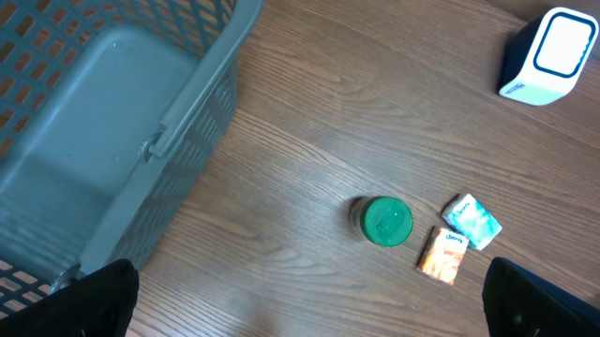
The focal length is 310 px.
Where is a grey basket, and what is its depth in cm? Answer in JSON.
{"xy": [119, 75], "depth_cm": 46.9}
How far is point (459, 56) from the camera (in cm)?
52.1
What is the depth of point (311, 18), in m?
0.506
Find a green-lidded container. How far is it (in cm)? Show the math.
Pixel: (380, 213)
Edges: (381, 197), (381, 245)
Size in the image = 245 - 197 = 48 px
Actual size ≈ 6.3 cm
Depth = focal length · actual size / size in the image = 310 · 6.3 / 48 = 40.7 cm
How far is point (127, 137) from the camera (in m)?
0.459
